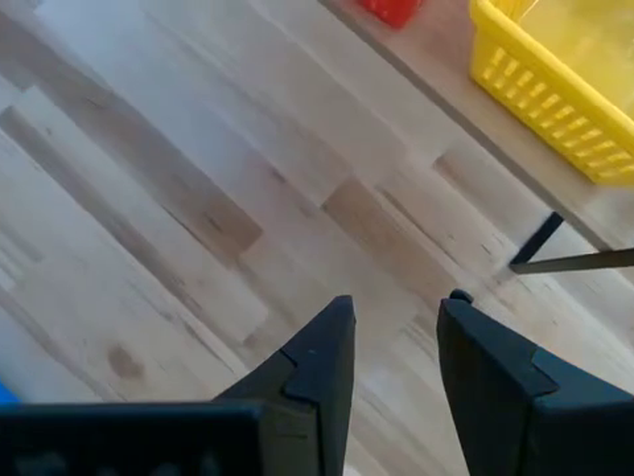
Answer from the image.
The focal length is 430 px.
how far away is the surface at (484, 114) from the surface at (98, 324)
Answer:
Around 12.7 inches.
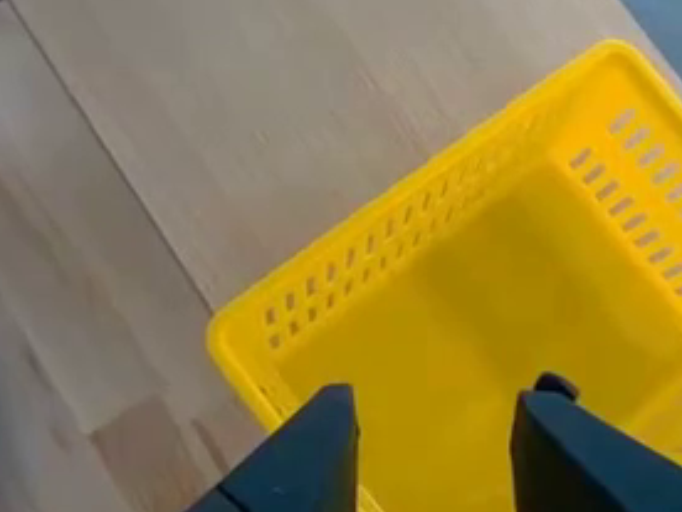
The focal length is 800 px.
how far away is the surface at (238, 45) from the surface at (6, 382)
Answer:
Around 8.3 inches.
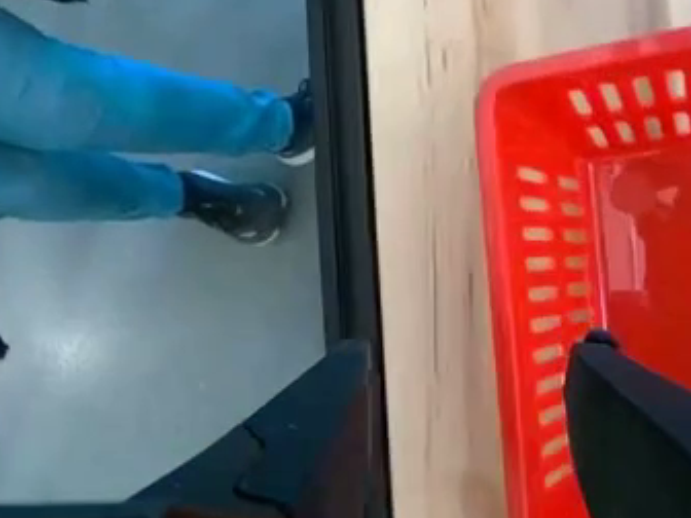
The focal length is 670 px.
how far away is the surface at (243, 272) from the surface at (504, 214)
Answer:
Around 44.5 inches.
